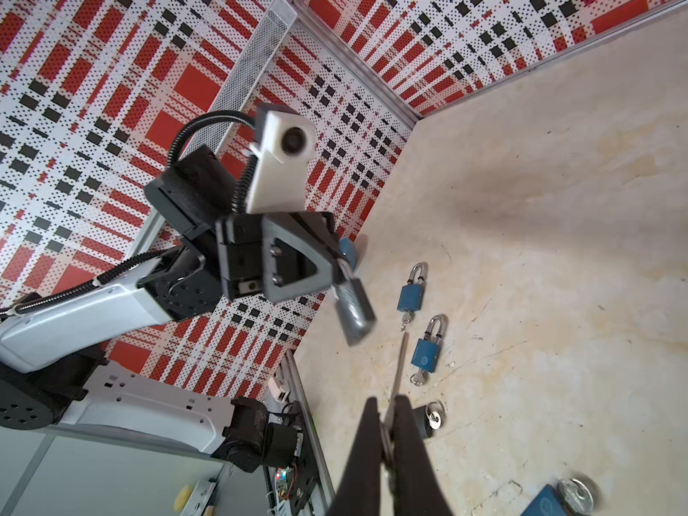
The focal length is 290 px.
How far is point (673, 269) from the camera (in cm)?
23.0
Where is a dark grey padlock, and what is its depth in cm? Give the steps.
Location: (352, 307)
Endpoints: (335, 305), (366, 295)
Size in the image = √((366 − 335)² + (305 − 295)²) = 33 px
Real size ≈ 2.1 cm
Depth = focal length × real size / size in the image = 290 × 2.1 / 33 = 18.5 cm
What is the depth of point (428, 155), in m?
0.670
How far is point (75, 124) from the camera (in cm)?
57.5
